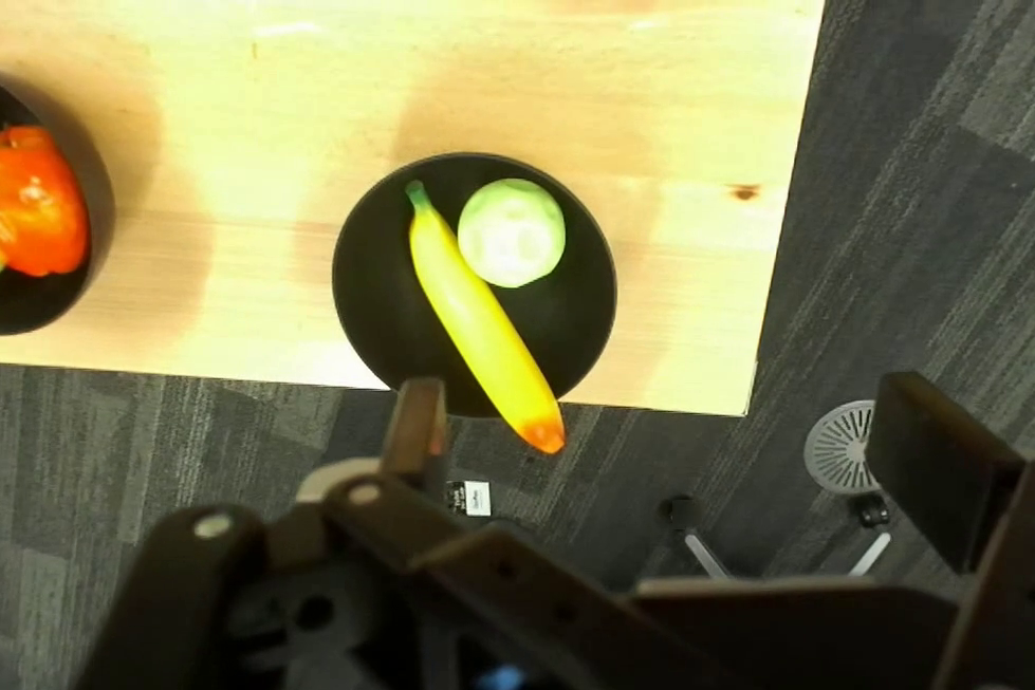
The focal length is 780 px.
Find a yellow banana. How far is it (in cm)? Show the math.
Location: (477, 323)
Endpoints: (412, 221), (556, 451)
Apparent size = sqrt((556 - 412)^2 + (451 - 221)^2) = 271 px
True size ≈ 17.1 cm
Distance from the camera = focal length * true size / apparent size = 780 * 17.1 / 271 = 49.2 cm
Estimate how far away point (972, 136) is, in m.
1.33
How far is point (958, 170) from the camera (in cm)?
136.2
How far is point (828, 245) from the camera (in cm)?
143.0
